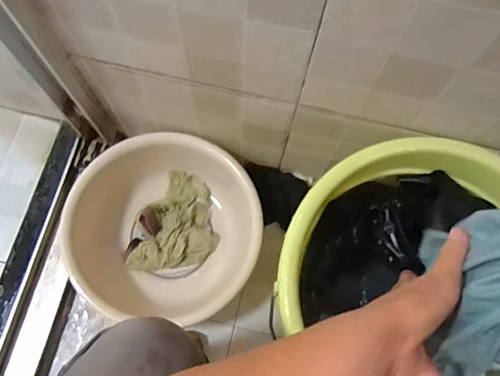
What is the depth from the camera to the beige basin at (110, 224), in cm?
74.3
